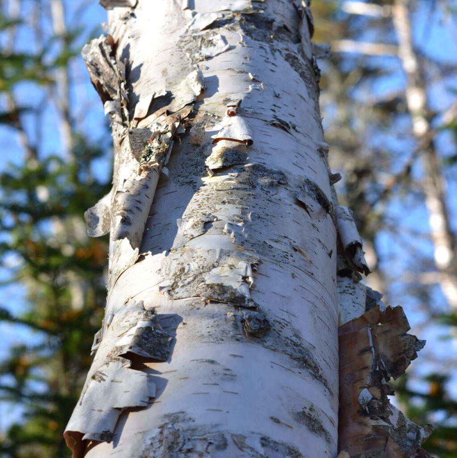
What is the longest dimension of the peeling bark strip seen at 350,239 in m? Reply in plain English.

Best guess, 0.068 metres.

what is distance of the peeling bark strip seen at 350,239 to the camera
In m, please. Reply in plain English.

0.715 metres, roughly.

